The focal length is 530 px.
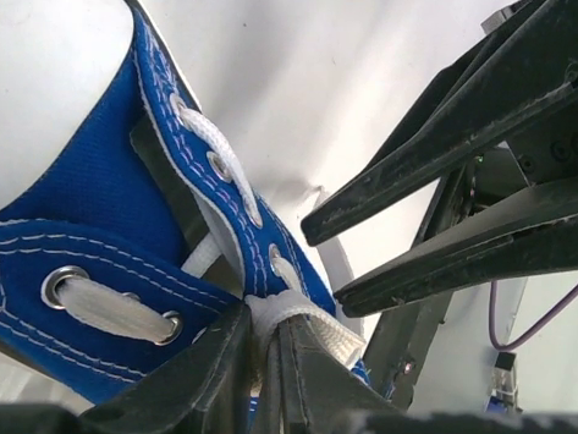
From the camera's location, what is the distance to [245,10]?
20.4 centimetres

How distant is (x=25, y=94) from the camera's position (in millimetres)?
93

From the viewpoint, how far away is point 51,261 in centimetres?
10.2

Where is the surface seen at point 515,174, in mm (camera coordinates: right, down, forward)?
(186, -35, 441)

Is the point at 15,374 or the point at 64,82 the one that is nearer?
the point at 64,82

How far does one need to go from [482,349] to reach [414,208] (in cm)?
41.3

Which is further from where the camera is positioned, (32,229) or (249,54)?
(249,54)

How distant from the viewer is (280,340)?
11.2 centimetres

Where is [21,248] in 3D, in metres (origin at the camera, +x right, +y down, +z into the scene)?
(-0.049, 0.006, 0.097)

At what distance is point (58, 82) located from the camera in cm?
9.9

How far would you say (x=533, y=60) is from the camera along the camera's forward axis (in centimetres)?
11.9

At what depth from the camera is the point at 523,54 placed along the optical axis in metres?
0.120

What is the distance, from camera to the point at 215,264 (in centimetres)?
14.3

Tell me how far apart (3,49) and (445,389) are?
22.96 inches

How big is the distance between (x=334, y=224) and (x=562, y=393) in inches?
98.11

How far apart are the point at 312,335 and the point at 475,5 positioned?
0.401 meters

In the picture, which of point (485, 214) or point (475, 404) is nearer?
point (485, 214)

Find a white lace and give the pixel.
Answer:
(329, 329)
